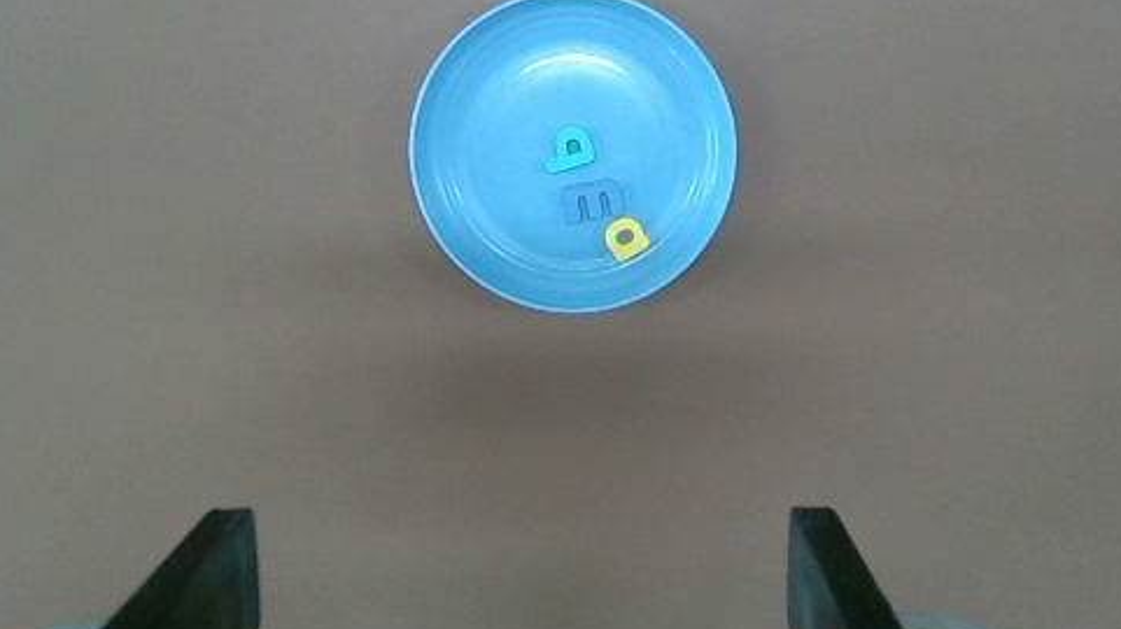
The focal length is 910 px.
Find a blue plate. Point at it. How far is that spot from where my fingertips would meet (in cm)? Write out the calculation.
Where the fingertips would meet: at (526, 528), depth ~ 16.4 cm
Blue plate: at (572, 129), depth ~ 55.8 cm
Forward = object depth - fingertip depth = 55.8 - 16.4 = 39.4 cm
Right of the fingertips ~ 0.4 cm
Down from the fingertips ~ -9.8 cm
Total distance = sqrt(forward**2 + right**2 + down**2) = sqrt(39.4**2 + 0.4**2 + (-9.8)**2) = 40.6 cm
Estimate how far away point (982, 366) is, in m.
0.589
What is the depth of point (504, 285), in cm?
56.0
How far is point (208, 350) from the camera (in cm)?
58.9
